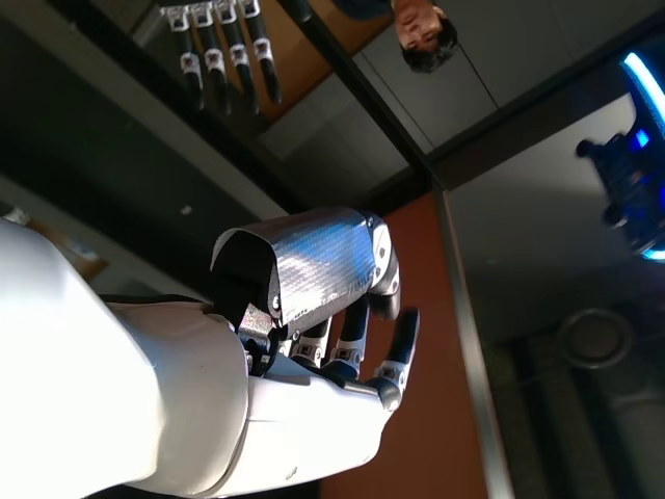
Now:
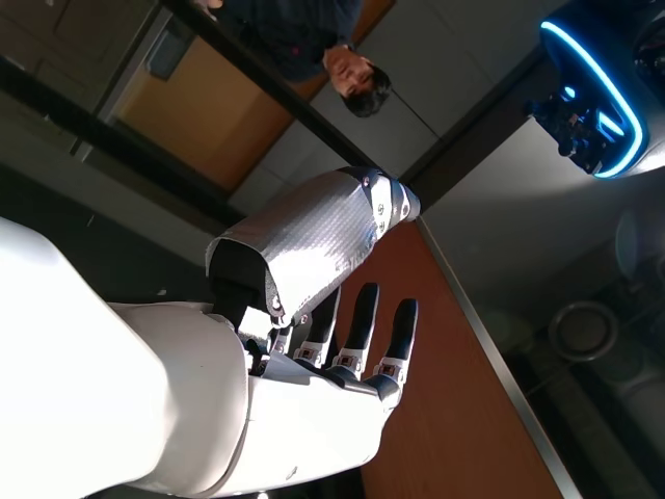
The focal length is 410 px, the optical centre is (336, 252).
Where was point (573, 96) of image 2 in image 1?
[643, 144]
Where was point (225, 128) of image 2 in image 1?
[276, 54]
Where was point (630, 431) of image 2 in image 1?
[611, 443]
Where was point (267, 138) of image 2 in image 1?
[317, 73]
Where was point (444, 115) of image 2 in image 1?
[509, 85]
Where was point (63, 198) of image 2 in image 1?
[104, 98]
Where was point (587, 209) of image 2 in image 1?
hidden
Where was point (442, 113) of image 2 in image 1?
[507, 82]
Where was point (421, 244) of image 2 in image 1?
[439, 239]
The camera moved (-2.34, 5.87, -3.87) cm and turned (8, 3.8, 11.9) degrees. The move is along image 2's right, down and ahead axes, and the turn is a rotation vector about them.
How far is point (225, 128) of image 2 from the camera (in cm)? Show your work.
In image 1: (276, 54)
Lens distortion: small
With the camera's turn undone = (276, 54) rotated by (-8, -3.8, -11.9) degrees = (219, 136)
Disparity in y = 136 − 128 = 8 px, too small to triangulate
Estimated depth ≈ 261.1 cm
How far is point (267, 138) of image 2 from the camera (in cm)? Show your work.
In image 1: (317, 73)
Lens distortion: small
With the camera's turn undone = (317, 73) rotated by (-8, -3.8, -11.9) degrees = (262, 146)
Disparity in y = 146 − 138 = 8 px, too small to triangulate
Estimated depth ≈ 266.8 cm
